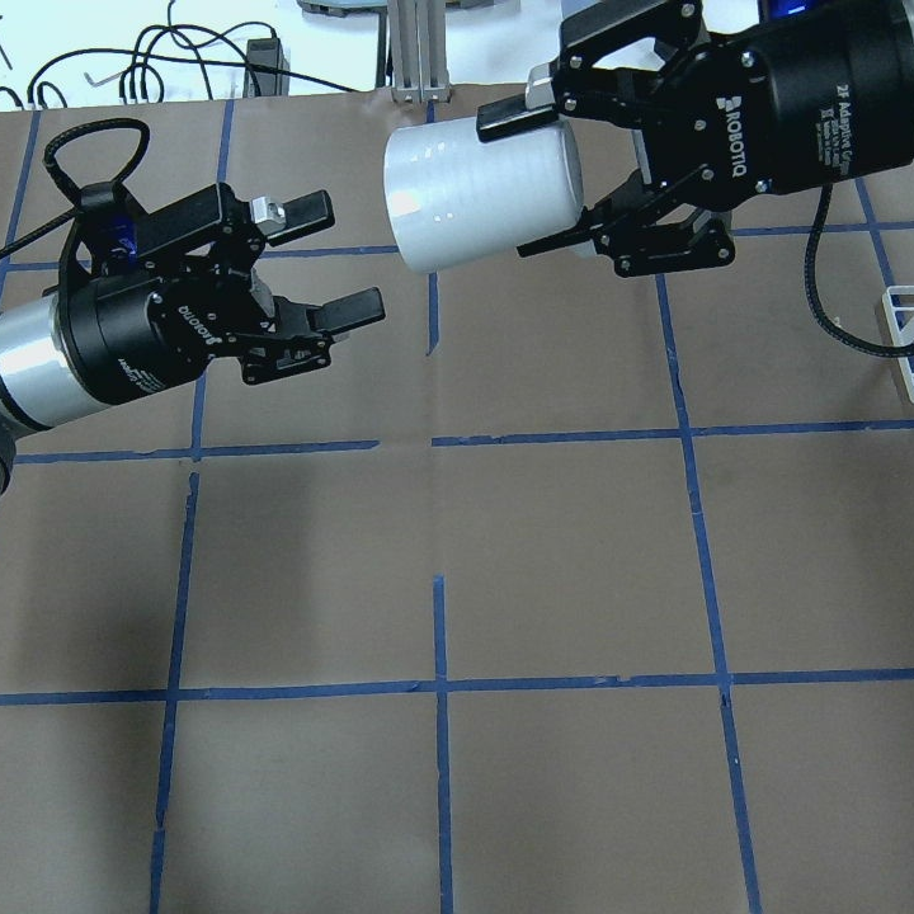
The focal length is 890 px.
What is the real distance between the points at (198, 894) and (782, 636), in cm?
54.3
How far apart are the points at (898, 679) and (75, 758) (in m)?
0.718
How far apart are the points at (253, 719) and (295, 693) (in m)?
0.042
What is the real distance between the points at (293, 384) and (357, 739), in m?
0.361
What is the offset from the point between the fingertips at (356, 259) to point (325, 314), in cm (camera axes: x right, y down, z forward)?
-2.2, 2.4, 4.7
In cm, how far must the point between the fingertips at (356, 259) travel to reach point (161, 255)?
11.1
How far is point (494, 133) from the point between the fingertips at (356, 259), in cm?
13.2
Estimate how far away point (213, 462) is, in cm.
89.2
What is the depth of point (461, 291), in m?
0.956
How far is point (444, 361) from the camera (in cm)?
91.6
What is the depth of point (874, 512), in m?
0.831
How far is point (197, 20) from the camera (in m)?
1.253
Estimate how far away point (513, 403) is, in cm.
89.9
